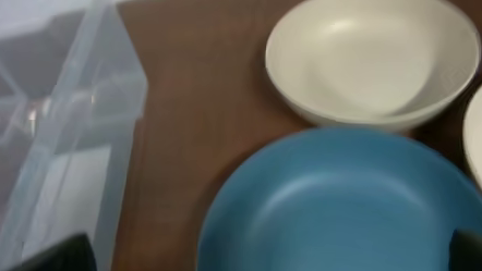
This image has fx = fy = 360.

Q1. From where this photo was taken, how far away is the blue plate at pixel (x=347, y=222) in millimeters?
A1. ~288 millimetres

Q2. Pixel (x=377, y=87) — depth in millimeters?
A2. ~365 millimetres

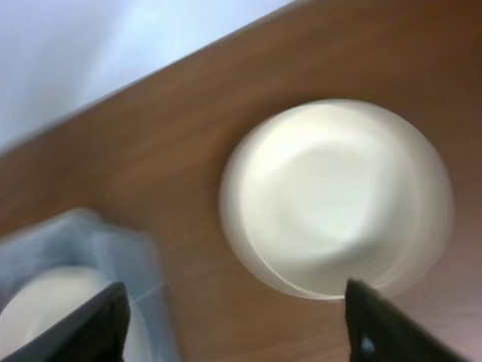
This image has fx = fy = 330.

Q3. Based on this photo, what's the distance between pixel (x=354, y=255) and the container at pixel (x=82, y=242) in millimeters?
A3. ~345 millimetres

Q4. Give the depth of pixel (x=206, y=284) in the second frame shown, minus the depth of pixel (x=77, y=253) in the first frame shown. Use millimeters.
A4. 304 millimetres

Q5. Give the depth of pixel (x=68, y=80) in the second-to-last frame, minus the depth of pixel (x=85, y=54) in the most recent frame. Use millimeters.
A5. -118 millimetres

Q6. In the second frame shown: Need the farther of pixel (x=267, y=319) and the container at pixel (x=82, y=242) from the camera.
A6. the container at pixel (x=82, y=242)

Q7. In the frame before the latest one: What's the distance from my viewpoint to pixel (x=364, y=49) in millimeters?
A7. ~403 millimetres

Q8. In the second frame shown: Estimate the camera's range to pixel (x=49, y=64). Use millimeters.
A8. ~388 millimetres

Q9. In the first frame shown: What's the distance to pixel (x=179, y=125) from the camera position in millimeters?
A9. ~398 millimetres

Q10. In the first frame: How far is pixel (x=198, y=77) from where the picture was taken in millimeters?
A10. ~440 millimetres

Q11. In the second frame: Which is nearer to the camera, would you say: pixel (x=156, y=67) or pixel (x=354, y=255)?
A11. pixel (x=354, y=255)

